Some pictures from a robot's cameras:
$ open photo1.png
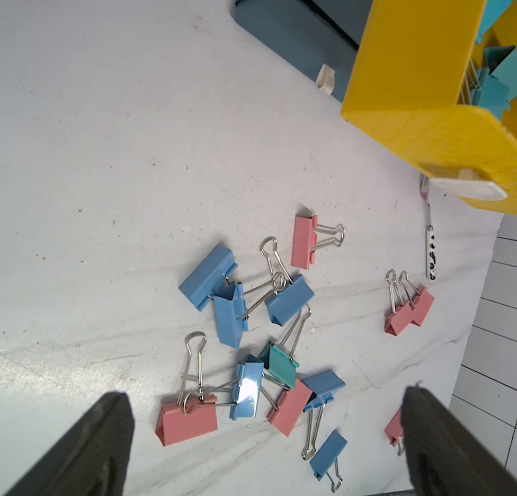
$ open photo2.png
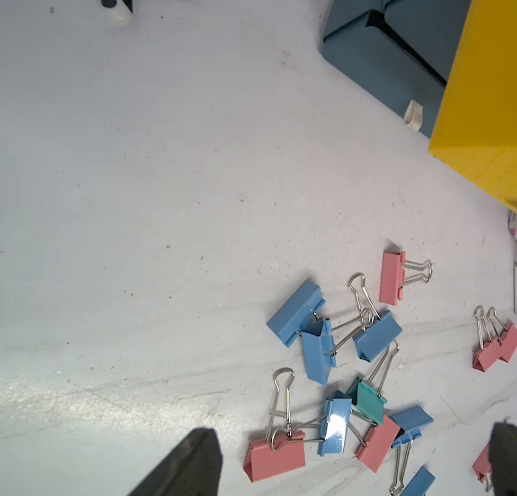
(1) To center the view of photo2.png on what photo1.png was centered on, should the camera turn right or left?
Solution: right
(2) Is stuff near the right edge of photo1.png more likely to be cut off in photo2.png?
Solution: yes
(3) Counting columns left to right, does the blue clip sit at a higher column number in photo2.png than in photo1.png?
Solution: yes
